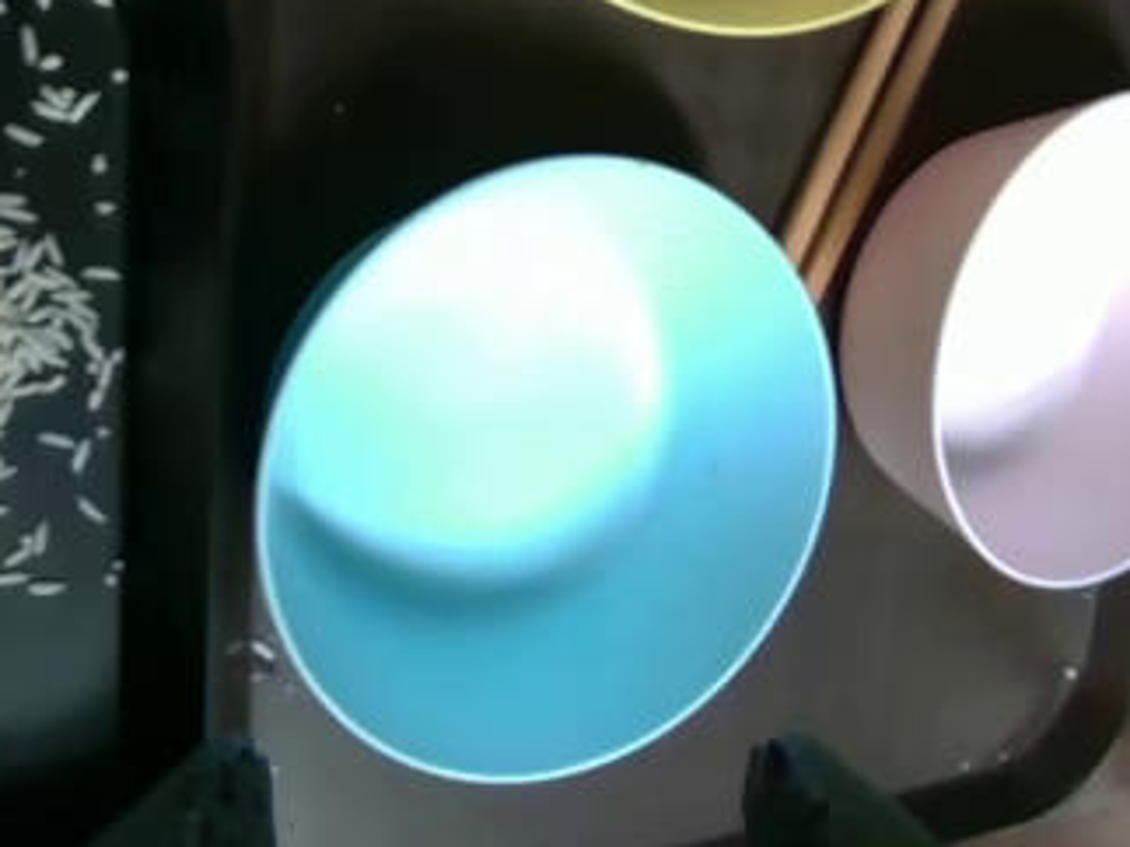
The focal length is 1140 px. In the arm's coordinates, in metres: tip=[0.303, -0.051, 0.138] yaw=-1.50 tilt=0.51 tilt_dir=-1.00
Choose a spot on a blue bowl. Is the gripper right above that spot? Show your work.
Blue bowl: pixel (551, 442)
Spot straight below the gripper: (200, 452)
Gap right in the picture ≈ 0.082 m
Gap up in the picture ≈ -0.013 m
Picture right, in the arm's axes = (cos(yaw), sin(yaw)) = (cos(-1.50), sin(-1.50)) = (0.071, -0.997)
Picture up, in the arm's axes = (-sin(yaw), cos(yaw)) = (0.997, 0.071)
Move = gap right × picture right + gap up × picture up = 0.082 × (0.071, -0.997) + (-0.013) × (0.997, 0.071) = (-0.007, -0.083) m
Goal = tip + move = (0.303, -0.051) + (-0.007, -0.083) = (0.296, -0.134) m
Distance to move = √((-0.007)² + (-0.083)²) = 0.083 m
Lined up (within 0.02 m)? 0.083 ≥ 0.02, so no
